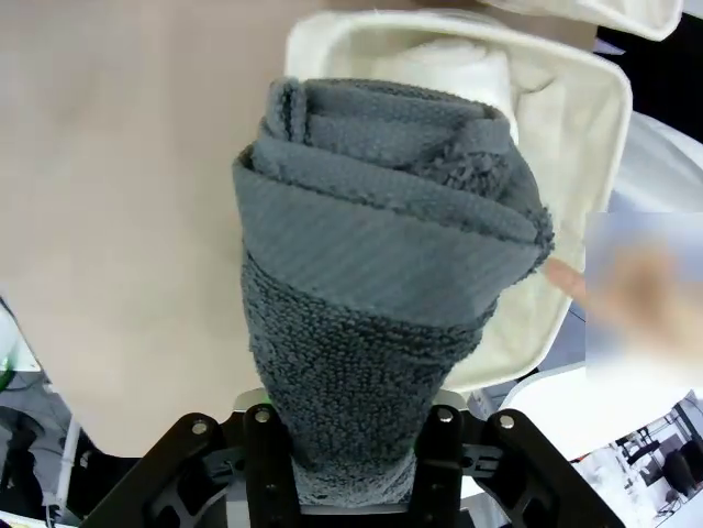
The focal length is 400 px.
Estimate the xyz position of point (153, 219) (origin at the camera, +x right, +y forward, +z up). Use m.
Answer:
(-0.165, 0.303, 0.043)

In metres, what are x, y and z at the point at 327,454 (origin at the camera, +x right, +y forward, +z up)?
(-0.007, 0.102, -0.050)

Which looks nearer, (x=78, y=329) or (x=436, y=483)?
(x=436, y=483)

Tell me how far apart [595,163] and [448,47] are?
0.140m

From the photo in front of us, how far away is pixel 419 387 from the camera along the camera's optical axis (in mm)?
94

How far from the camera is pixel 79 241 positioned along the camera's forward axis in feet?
0.966

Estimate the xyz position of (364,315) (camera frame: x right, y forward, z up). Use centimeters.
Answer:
(0.3, 8.7, -1.0)

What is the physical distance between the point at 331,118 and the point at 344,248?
0.030m

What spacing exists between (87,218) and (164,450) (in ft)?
0.912

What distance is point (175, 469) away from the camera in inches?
3.31

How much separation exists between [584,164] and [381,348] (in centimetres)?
26.6

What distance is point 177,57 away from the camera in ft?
0.781

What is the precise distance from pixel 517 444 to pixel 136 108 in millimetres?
306

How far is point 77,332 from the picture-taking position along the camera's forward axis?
0.346 metres

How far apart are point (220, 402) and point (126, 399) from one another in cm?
11.9

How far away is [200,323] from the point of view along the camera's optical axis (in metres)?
0.376

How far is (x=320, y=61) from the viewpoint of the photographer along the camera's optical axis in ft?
0.558

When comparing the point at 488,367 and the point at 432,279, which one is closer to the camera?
the point at 432,279

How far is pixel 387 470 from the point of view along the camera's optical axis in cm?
10.3

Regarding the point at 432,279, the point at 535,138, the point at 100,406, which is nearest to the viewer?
the point at 432,279

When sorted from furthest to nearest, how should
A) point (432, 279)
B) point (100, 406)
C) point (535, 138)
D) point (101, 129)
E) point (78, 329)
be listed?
point (100, 406), point (78, 329), point (535, 138), point (101, 129), point (432, 279)

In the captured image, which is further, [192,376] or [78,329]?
[192,376]

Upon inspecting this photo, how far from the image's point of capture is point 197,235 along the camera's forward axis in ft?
1.059
